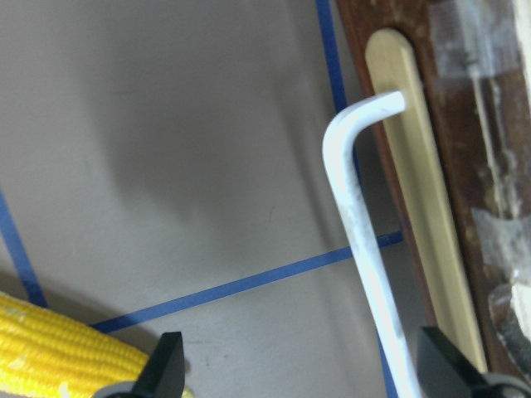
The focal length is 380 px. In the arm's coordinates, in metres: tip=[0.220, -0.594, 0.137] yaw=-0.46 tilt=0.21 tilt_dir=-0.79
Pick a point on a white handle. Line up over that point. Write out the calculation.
White handle: at (373, 109)
Going straight down, the gripper lands at: (249, 244)
Offset right in the image ≈ 0.044 m
Offset up in the image ≈ 0.094 m
Image right, in the arm's axes = (cos(yaw), sin(yaw)) = (cos(-0.46), sin(-0.46)) = (0.896, -0.444)
Image up, in the arm's axes = (-sin(yaw), cos(yaw)) = (0.444, 0.896)
Move = offset right * image right + offset up * image up = 0.044 * (0.896, -0.444) + 0.094 * (0.444, 0.896) = (0.081, 0.065) m
Goal = tip + move = (0.220, -0.594) + (0.081, 0.065) = (0.301, -0.529) m
Distance to move = sqrt(0.081^2 + 0.065^2) = 0.104 m
Lined up before moving (within 0.02 m)? 0.104 >= 0.02, so no
